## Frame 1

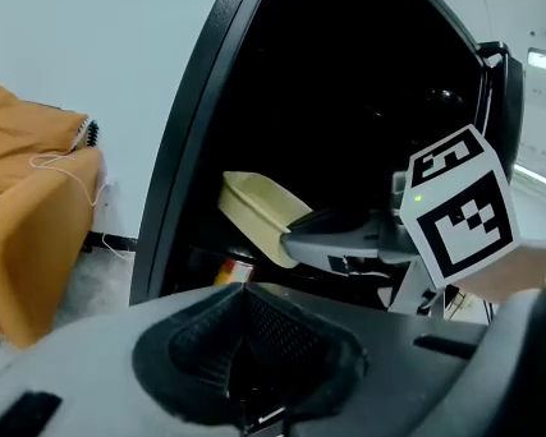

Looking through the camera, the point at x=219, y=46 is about 10.6 centimetres away.
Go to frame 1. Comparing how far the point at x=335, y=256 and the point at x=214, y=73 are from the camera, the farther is the point at x=335, y=256.
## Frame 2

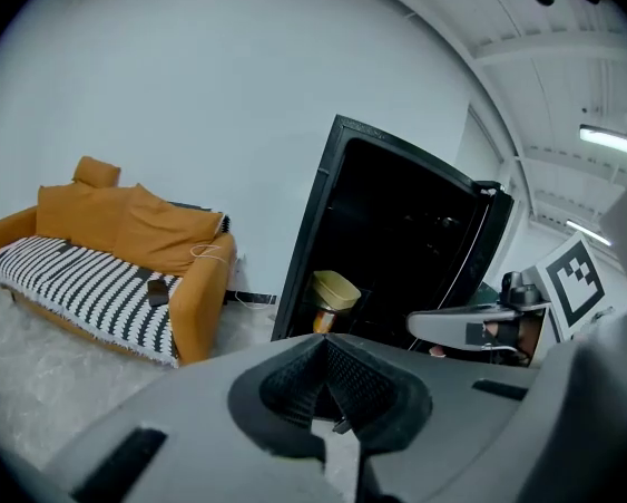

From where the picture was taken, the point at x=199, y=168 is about 76.5 centimetres away.
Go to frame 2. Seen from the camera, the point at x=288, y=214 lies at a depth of 97.7 centimetres.
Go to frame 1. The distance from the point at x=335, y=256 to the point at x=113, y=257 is 105.6 centimetres.
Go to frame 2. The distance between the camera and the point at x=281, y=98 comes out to 69.1 centimetres.
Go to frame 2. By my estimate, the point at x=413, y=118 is 85.1 centimetres from the camera.
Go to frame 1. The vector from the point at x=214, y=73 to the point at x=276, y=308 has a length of 15.7 centimetres.
